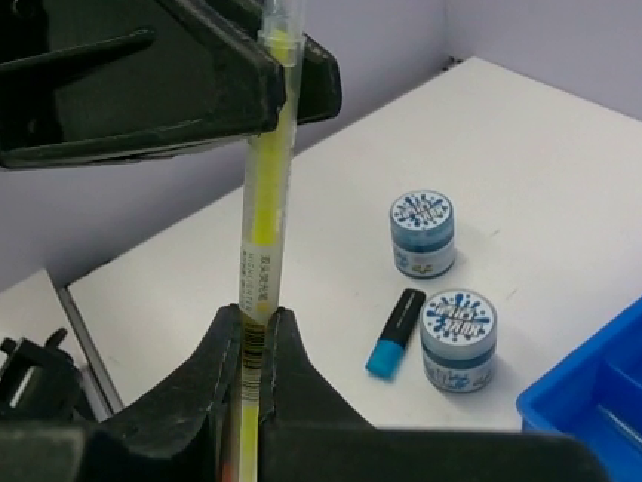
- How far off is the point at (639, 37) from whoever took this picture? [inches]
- That's 27.4 inches.
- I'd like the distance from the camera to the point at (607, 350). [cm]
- Estimated at 45.5 centimetres.
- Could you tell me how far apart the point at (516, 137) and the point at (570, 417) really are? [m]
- About 0.401 metres.
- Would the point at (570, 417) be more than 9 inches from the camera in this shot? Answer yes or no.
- yes
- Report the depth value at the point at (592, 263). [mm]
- Roughly 605 millimetres from the viewpoint.
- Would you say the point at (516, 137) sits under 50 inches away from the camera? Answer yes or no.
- yes
